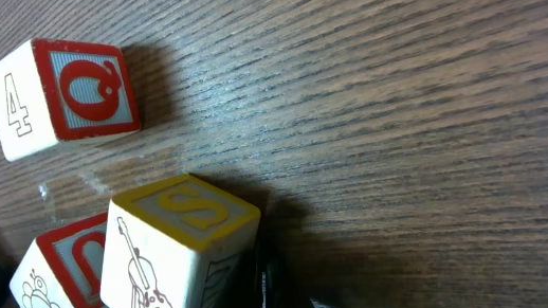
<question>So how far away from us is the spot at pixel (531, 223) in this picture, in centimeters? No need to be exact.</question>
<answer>Approximately 7cm</answer>
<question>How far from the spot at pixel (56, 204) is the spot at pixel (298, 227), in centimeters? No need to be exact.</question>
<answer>Approximately 12cm</answer>
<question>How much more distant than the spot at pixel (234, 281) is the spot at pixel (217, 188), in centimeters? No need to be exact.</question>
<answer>Approximately 3cm</answer>
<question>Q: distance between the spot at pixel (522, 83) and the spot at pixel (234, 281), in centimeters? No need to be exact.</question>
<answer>Approximately 7cm</answer>
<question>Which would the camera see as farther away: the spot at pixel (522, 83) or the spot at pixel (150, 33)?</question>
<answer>The spot at pixel (150, 33)</answer>
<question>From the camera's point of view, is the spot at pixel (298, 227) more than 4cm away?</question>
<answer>Yes</answer>
